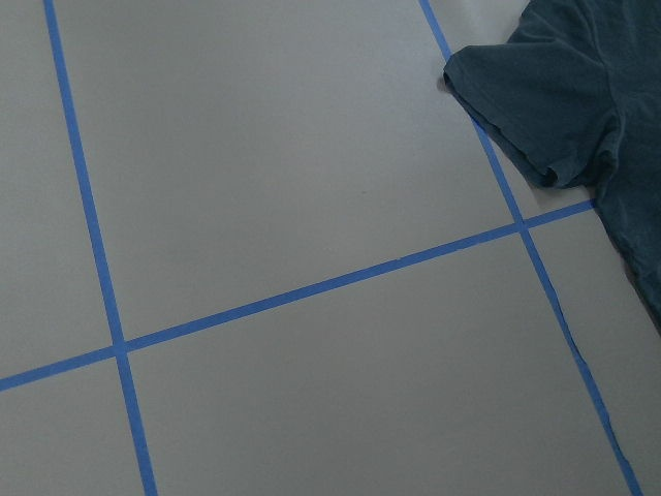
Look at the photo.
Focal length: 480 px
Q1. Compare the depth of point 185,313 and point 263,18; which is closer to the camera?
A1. point 185,313

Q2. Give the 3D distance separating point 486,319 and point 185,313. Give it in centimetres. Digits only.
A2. 28.3

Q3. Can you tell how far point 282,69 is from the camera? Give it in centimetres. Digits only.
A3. 51.2

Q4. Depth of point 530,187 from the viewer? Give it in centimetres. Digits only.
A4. 50.0

